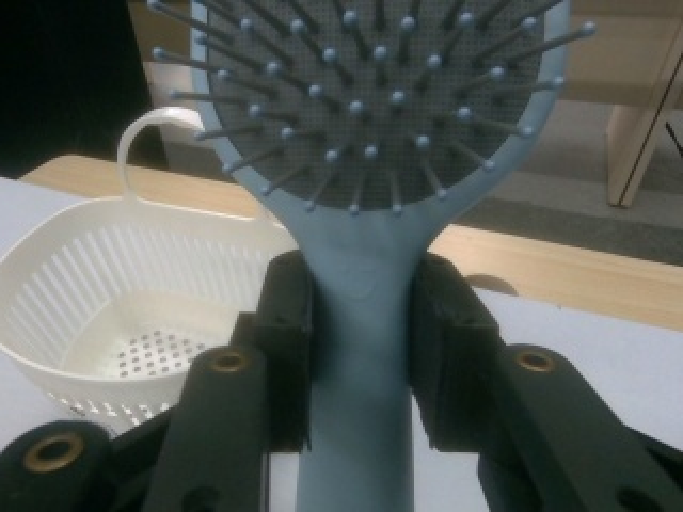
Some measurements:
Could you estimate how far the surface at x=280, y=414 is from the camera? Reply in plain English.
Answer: The surface at x=280, y=414 appears at a camera distance of 0.077 metres.
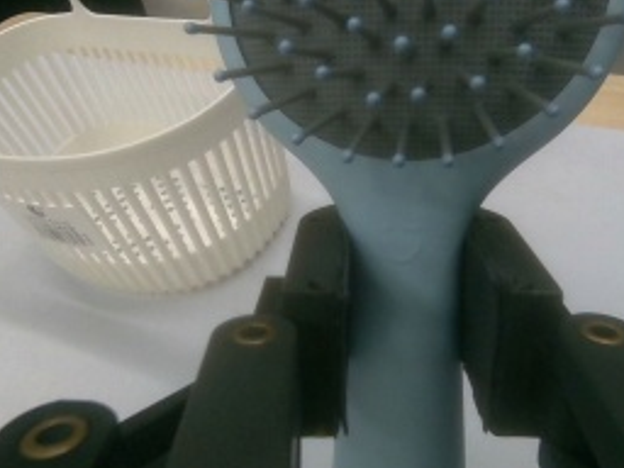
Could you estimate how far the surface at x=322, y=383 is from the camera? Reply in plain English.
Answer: The surface at x=322, y=383 appears at a camera distance of 0.078 metres.
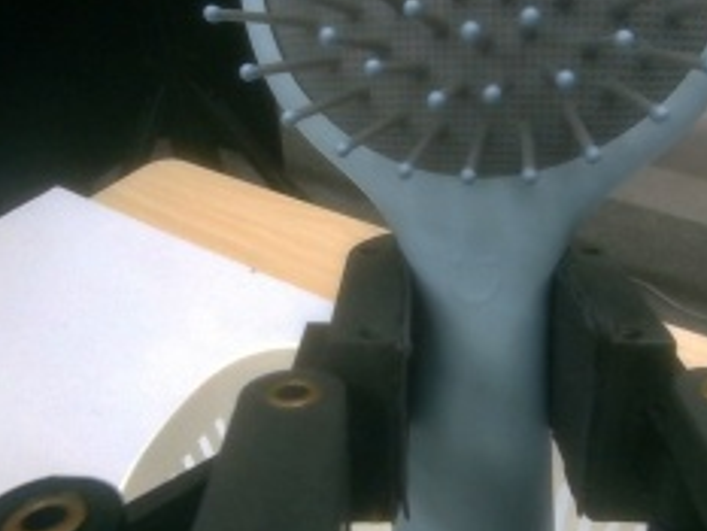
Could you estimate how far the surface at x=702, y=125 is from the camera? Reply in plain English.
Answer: The surface at x=702, y=125 appears at a camera distance of 1.848 metres.
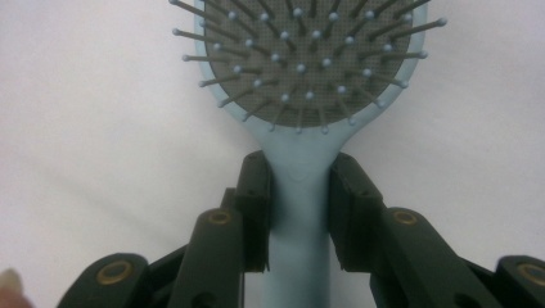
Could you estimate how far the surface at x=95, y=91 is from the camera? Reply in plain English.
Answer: The surface at x=95, y=91 appears at a camera distance of 0.143 metres.
